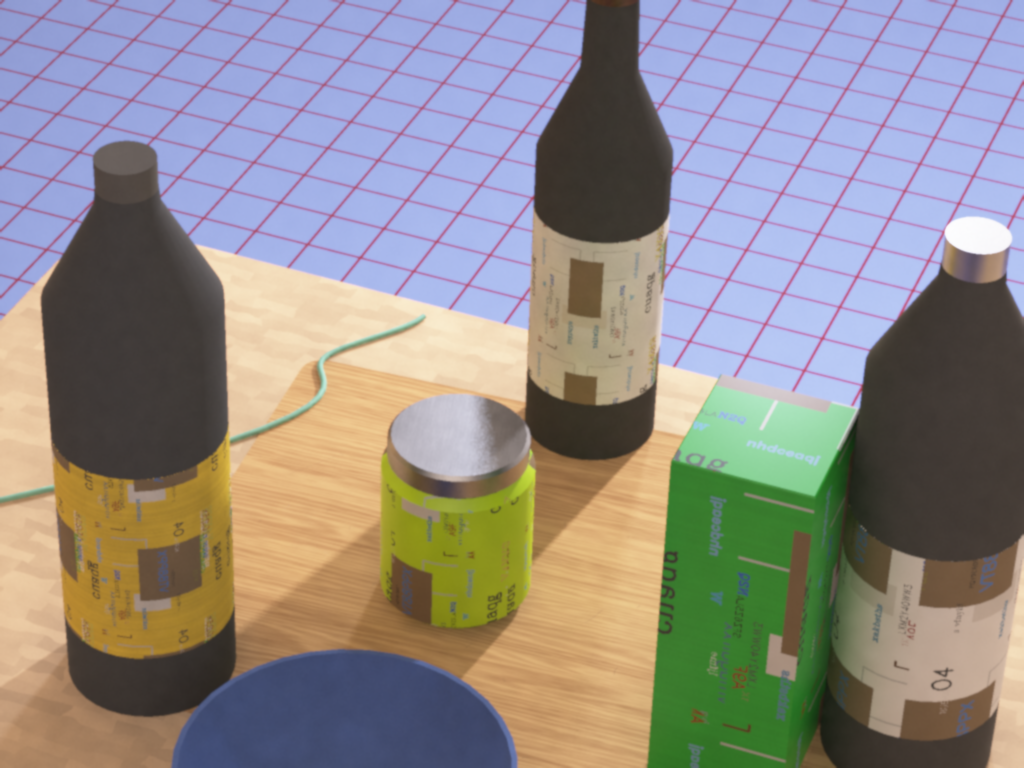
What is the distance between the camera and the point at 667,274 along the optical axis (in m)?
3.08

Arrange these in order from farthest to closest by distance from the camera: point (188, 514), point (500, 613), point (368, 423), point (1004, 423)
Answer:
point (368, 423) > point (500, 613) > point (188, 514) > point (1004, 423)

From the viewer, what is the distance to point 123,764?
4.988ft

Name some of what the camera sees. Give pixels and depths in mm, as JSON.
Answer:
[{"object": "bottle", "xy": [140, 449], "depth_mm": 1446}, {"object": "box", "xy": [750, 578], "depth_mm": 1429}]

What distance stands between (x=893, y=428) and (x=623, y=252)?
0.29 m

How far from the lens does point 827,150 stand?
327.8cm

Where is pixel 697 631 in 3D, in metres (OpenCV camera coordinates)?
(0.090, 0.120, 1.460)

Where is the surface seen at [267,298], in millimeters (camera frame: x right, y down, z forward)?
(-151, -53, 1855)

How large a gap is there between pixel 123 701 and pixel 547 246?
0.34 m

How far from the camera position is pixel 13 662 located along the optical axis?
158.0 cm

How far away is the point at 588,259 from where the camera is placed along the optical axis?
1652mm

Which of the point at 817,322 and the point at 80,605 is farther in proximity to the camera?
the point at 817,322

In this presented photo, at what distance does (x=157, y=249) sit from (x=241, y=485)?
320mm

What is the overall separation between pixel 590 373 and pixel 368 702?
0.868 feet

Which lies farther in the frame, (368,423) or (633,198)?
(368,423)

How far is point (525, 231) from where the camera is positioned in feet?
10.27

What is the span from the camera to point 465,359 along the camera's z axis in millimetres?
1810

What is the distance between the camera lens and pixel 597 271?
65.18 inches
